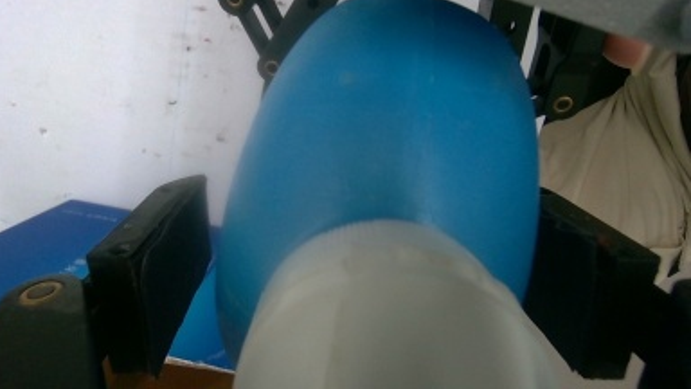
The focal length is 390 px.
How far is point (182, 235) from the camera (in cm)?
8.7
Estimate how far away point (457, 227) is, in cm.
6.9
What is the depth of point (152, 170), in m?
0.345
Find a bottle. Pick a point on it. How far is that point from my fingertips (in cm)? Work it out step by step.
Where the fingertips would meet: at (343, 199), depth: about 11.4 cm
Bottle: at (393, 141), depth: about 6.9 cm
Ahead = object depth - fingertip depth = 6.9 - 11.4 = -4.5 cm
Right of the fingertips: about 0.5 cm
Down from the fingertips: about -1.3 cm
Straight-line distance = sqrt(ahead^2 + right^2 + down^2) = sqrt((-4.5)^2 + 0.5^2 + (-1.3)^2) = 4.7 cm
